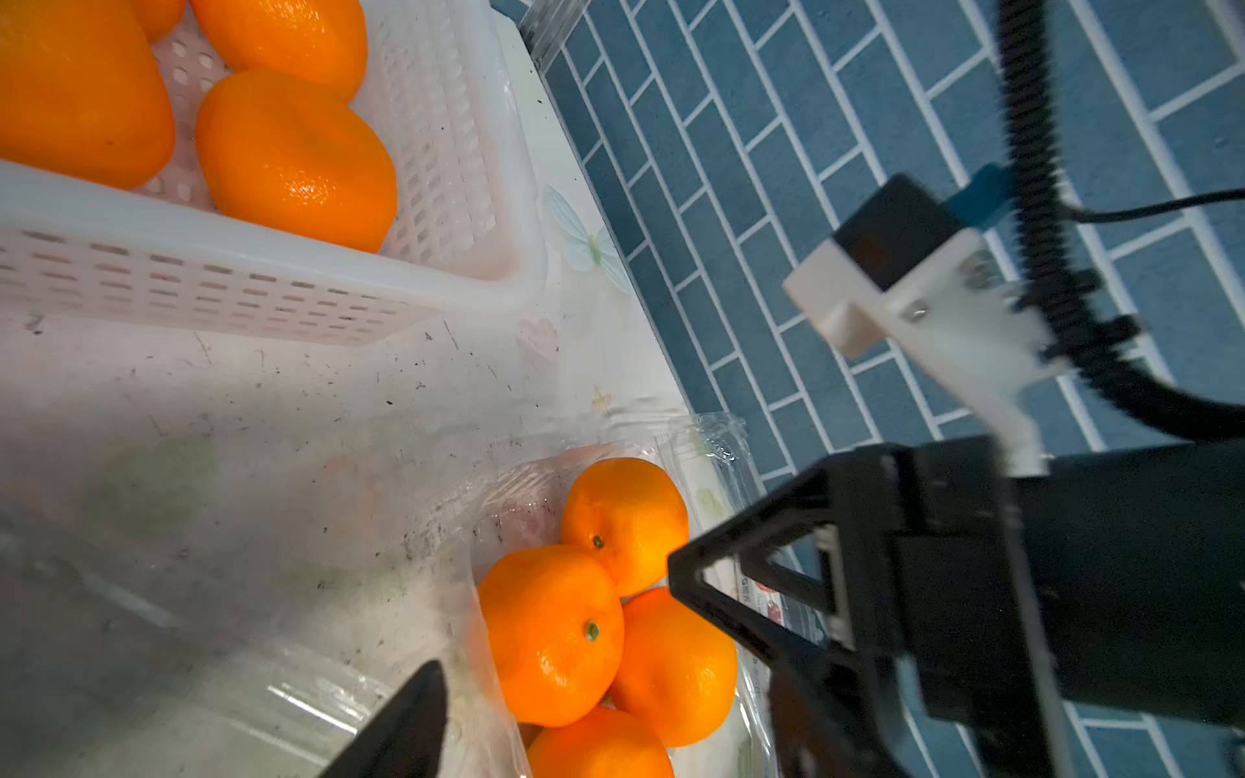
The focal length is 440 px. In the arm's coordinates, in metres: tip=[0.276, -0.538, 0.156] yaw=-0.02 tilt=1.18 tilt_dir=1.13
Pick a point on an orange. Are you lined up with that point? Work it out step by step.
Orange: pixel (296, 166)
Going straight down, the gripper lands at: (369, 677)
Gap right in the picture ~ -0.091 m
Gap up in the picture ~ 0.166 m
Picture right, in the arm's axes = (cos(yaw), sin(yaw)) = (cos(-0.02), sin(-0.02)) = (1.000, -0.020)
Picture up, in the arm's axes = (-sin(yaw), cos(yaw)) = (0.020, 1.000)
Move = gap right * picture right + gap up * picture up = -0.091 * (1.000, -0.020) + 0.166 * (0.020, 1.000) = (-0.088, 0.168) m
Target = tip + move = (0.276, -0.538) + (-0.088, 0.168) = (0.188, -0.370) m
Length of the move = sqrt((-0.088)**2 + 0.168**2) = 0.190 m
Lined up (within 0.02 m)? 0.190 >= 0.02, so no
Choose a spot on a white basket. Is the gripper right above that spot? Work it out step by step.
White basket: pixel (106, 238)
Going straight down, the gripper lands at: (369, 677)
Gap right in the picture ~ -0.112 m
Gap up in the picture ~ 0.082 m
Picture right, in the arm's axes = (cos(yaw), sin(yaw)) = (cos(-0.02), sin(-0.02)) = (1.000, -0.020)
Picture up, in the arm's axes = (-sin(yaw), cos(yaw)) = (0.020, 1.000)
Move = gap right * picture right + gap up * picture up = -0.112 * (1.000, -0.020) + 0.082 * (0.020, 1.000) = (-0.110, 0.084) m
Target = tip + move = (0.276, -0.538) + (-0.110, 0.084) = (0.166, -0.454) m
Length of the move = sqrt((-0.110)**2 + 0.084**2) = 0.138 m
Lined up (within 0.02 m)? 0.138 >= 0.02, so no
